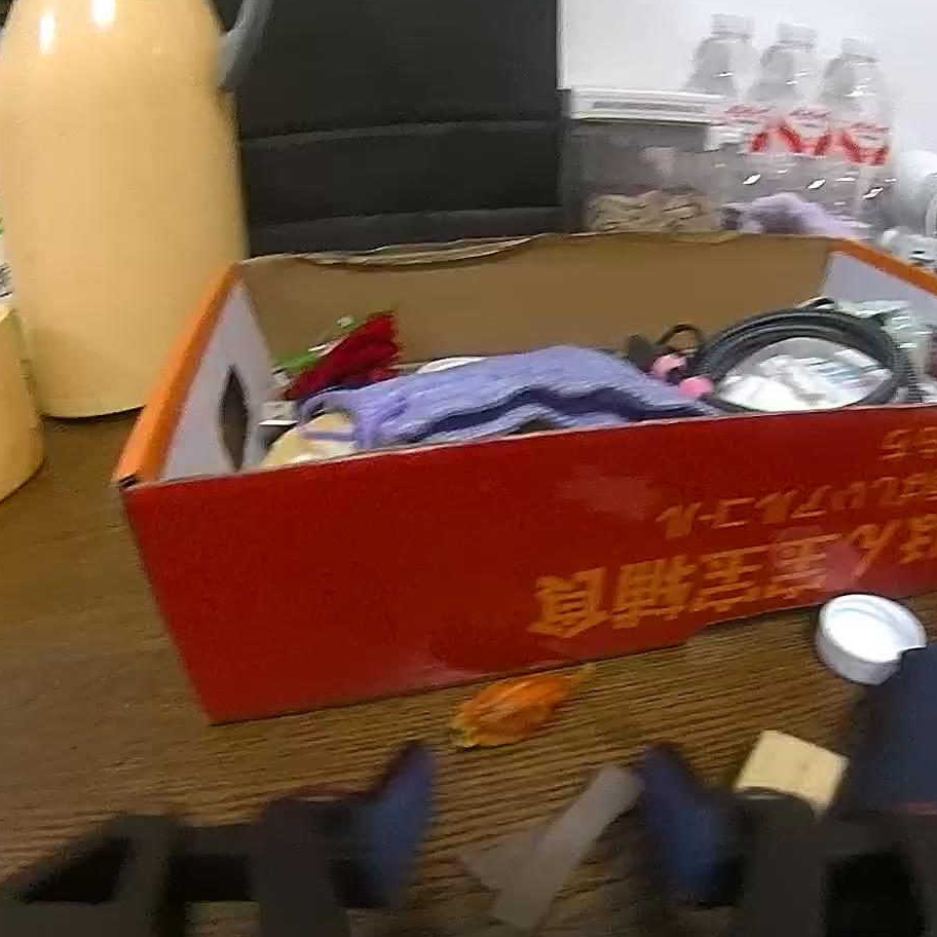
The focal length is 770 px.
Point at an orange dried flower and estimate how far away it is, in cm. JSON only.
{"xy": [512, 707], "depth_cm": 18.0}
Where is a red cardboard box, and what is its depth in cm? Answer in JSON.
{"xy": [650, 558], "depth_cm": 18.6}
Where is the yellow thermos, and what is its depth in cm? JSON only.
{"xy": [121, 167], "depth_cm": 29.0}
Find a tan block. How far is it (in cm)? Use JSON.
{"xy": [789, 769], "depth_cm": 16.0}
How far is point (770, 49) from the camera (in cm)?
52.9
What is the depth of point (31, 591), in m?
0.233
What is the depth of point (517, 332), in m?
0.377
